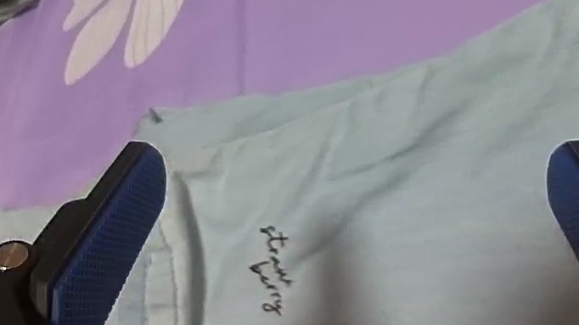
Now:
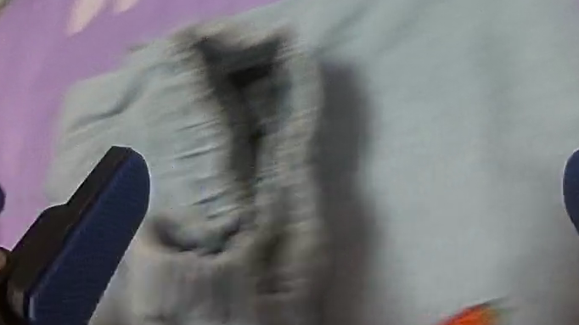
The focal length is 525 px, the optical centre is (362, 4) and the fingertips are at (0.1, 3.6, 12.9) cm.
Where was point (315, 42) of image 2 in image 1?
[412, 133]
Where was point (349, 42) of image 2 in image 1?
[454, 137]
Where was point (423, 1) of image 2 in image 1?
[544, 97]
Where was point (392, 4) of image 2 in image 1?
[510, 98]
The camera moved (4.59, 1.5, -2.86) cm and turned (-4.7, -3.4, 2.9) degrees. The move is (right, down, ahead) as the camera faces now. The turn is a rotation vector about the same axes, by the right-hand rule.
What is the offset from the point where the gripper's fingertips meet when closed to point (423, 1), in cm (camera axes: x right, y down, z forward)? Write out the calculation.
In image 1: (544, 97)
Lens distortion: small
With the camera's turn undone = (544, 97) rotated by (4.7, 3.4, -2.9) degrees = (581, 45)
Parallax in x = 581 - 423 = 158 px
Pixels from centre = 581 - 362 = 219 px
Depth = (focal length × move right - pixels from centre × move ahead) / parallax = (525 × 4.59 - 219 × (-2.86)) / 158 = (2409.75 - (-626.34)) / 158 = 3036.09 / 158 = 19.2 cm
Right of the camera = (x - centre x) × depth / focal length = (423 - 362) × 19.2 / 525 = 2.2 cm
Down from the camera = (y - centre y) × depth / focal length = (1 - 4) × 19.2 / 525 = -0.1 cm
From the fingertips = (right, down, depth) - fingertips = (2.2, -0.1, 19.2) - (0.1, 3.6, 12.9) = (2.1, -3.7, 6.3) cm
Would the fingertips close on that exact spot? no
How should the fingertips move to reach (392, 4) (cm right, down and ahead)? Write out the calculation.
In image 1: (510, 98)
Lens distortion: small
With the camera's turn undone = (510, 98) rotated by (4.7, 3.4, -2.9) degrees = (546, 47)
Parallax in x = 546 - 392 = 154 px
Pixels from centre = 546 - 362 = 184 px
Depth = (focal length × move right - pixels from centre × move ahead) / parallax = (525 × 4.59 - 184 × (-2.86)) / 154 = (2409.75 - (-526.24)) / 154 = 2935.99 / 154 = 19.1 cm
Right of the camera = (x - centre x) × depth / focal length = (392 - 362) × 19.1 / 525 = 1.1 cm
Down from the camera = (y - centre y) × depth / focal length = (4 - 4) × 19.1 / 525 = 0.0 cm
From the fingertips = (right, down, depth) - fingertips = (1.1, 0.0, 19.1) - (0.1, 3.6, 12.9) = (1.0, -3.6, 6.2) cm
Would the fingertips close on that exact spot? no
